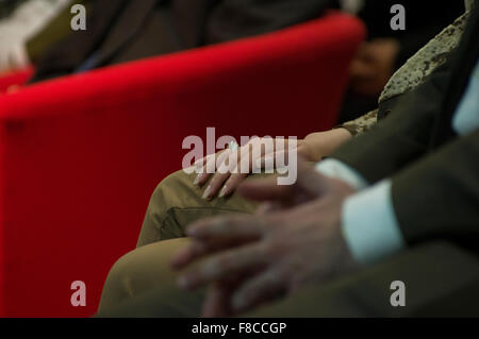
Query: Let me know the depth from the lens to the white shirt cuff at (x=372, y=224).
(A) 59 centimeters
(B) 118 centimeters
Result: B
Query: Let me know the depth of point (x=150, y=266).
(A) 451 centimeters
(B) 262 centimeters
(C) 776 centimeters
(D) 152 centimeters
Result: D
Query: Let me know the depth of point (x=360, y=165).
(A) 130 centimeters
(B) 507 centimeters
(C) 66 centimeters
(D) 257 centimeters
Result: A
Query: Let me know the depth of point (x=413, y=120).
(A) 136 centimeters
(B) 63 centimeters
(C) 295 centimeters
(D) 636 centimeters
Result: A
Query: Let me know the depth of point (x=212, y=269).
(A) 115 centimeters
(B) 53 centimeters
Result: A
